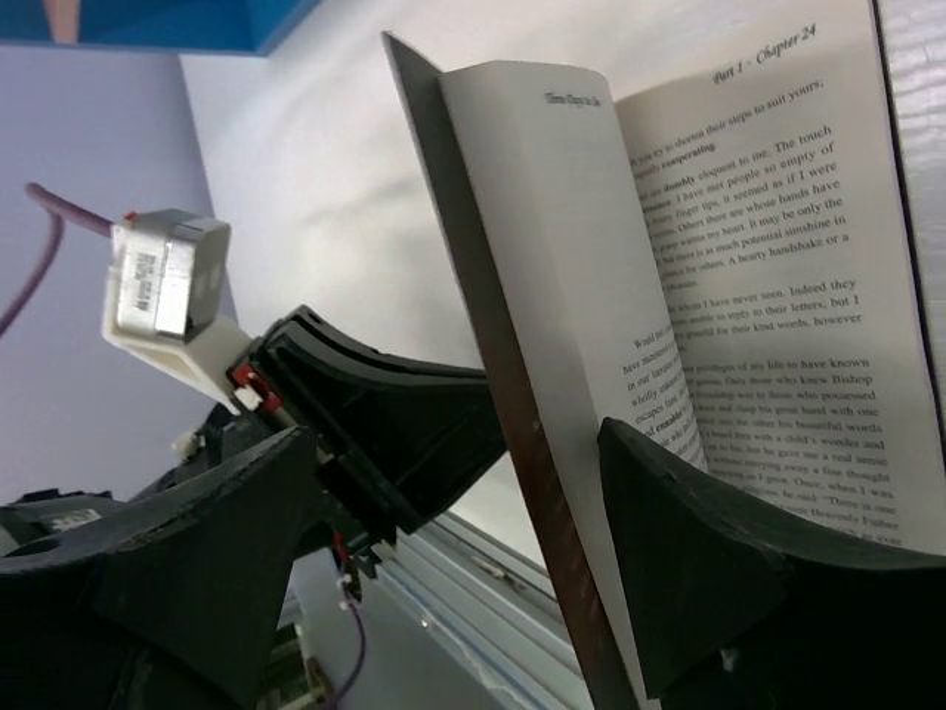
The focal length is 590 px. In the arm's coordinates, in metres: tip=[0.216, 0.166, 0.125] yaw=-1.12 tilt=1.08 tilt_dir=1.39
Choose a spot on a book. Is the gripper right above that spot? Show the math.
Book: at (701, 250)
Where the gripper would land: (702, 360)
Error right in the picture ≈ -0.004 m
Error up in the picture ≈ 0.037 m
Picture right, in the arm's axes = (cos(yaw), sin(yaw)) = (cos(-1.12), sin(-1.12)) = (0.436, -0.900)
Picture up, in the arm's axes = (-sin(yaw), cos(yaw)) = (0.900, 0.436)
Move = error right × picture right + error up × picture up = -0.004 × (0.436, -0.900) + 0.037 × (0.900, 0.436) = (0.032, 0.020) m
Goal = tip + move = (0.216, 0.166) + (0.032, 0.020) = (0.248, 0.186) m
Length of the move = √(0.032² + 0.020²) = 0.038 m
Lined up (within 0.02 m)? 0.038 ≥ 0.02, so no
